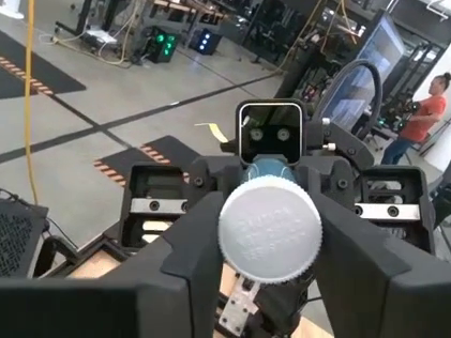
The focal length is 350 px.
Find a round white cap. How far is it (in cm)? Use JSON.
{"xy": [270, 224], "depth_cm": 8.8}
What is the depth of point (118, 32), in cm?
441.5
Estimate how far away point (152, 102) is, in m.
3.71
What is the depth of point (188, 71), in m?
5.27
